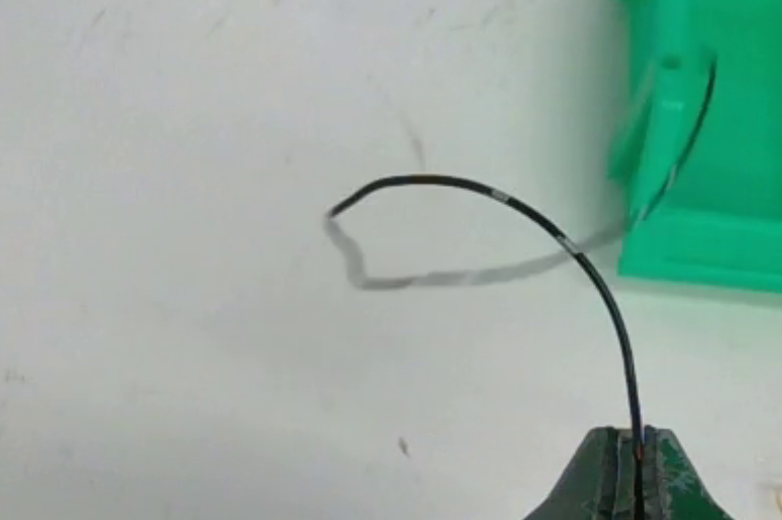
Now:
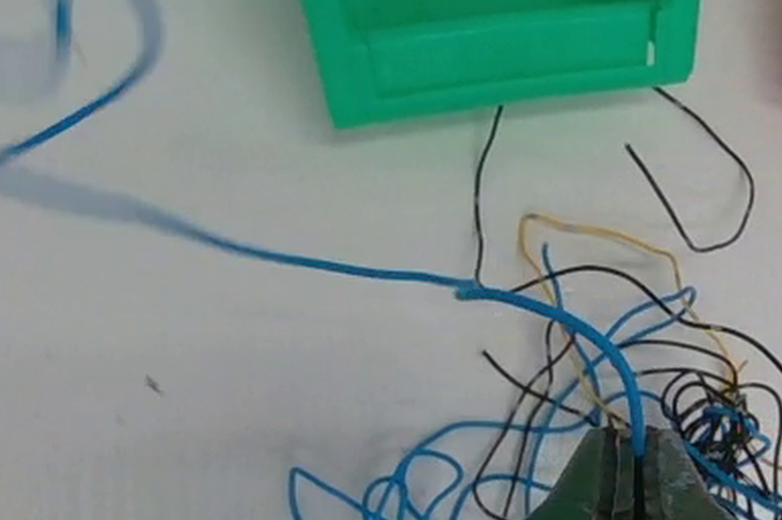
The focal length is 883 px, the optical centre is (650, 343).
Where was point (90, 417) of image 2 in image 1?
[345, 458]
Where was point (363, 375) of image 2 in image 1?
hidden
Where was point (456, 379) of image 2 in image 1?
hidden
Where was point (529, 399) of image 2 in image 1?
out of view
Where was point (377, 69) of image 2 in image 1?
[671, 238]
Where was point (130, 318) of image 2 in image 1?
[401, 384]
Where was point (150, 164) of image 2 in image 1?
[452, 265]
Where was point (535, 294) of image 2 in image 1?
hidden
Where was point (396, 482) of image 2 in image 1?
out of view
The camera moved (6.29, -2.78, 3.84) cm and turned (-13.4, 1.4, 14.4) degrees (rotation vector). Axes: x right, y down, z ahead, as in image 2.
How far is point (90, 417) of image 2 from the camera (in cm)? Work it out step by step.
Match in image 1: (345, 458)
Lens distortion: small
Without the rotation = (345, 458) rotated by (13.4, -1.4, -14.4) degrees = (337, 328)
Parallax in x = 337 - 90 = 247 px
Pixels from centre = 337 - 650 = -313 px
Depth = (focal length * move right - pixels from centre * move ahead) / parallax = (883 * 6.29 - (-313) * 3.84) / 247 = (5554.07 - (-1201.92)) / 247 = 6755.99 / 247 = 27.4 cm
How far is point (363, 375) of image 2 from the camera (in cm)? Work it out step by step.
Match in image 1: hidden, so can't triangulate
Depth ~ 28.8 cm
